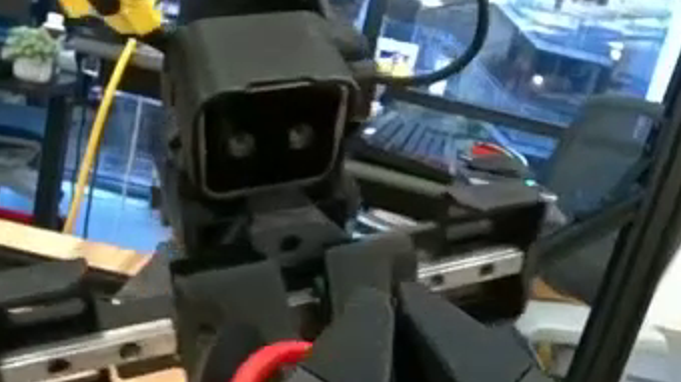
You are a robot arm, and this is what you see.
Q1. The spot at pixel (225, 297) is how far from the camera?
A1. 6.9 in.

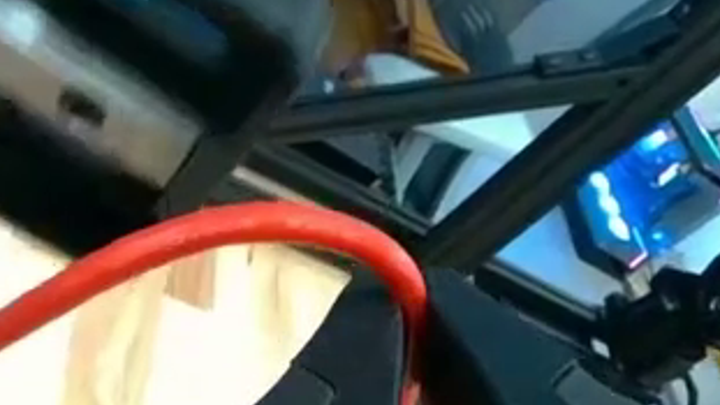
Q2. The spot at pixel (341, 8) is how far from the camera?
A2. 48.1 in.

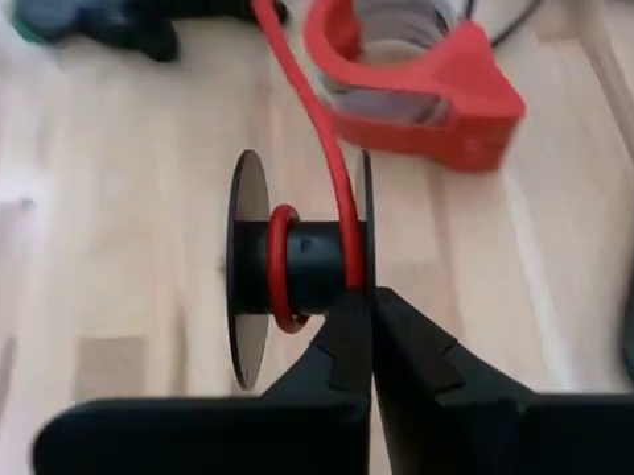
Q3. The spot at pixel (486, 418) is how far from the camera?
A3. 1.8 in.

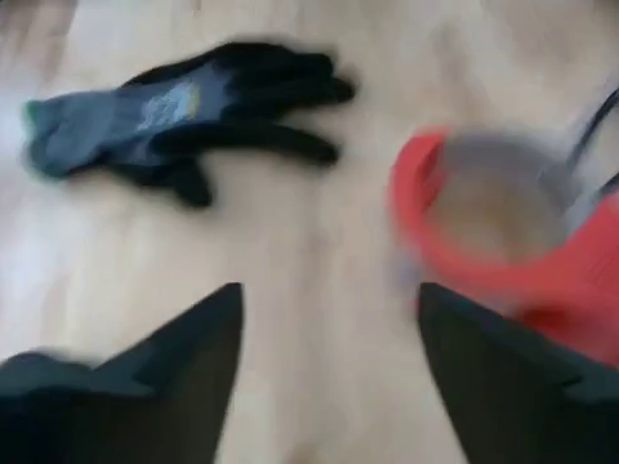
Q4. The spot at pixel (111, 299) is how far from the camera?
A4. 9.8 in.

